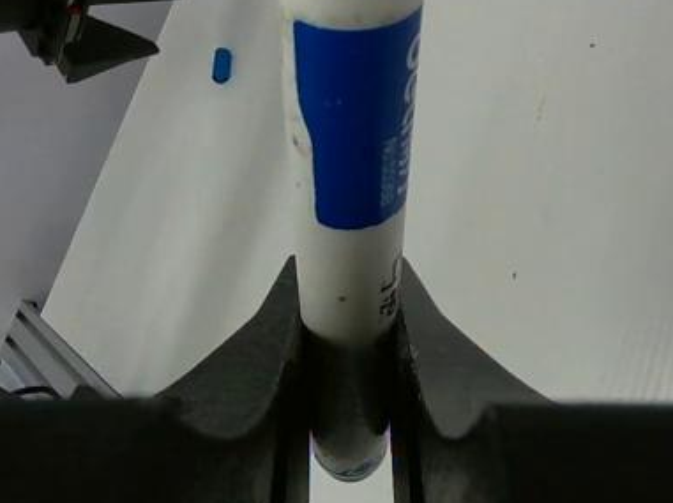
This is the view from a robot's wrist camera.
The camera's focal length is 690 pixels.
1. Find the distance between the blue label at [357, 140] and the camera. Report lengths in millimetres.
75 mm
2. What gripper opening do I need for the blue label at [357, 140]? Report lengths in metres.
0.012 m
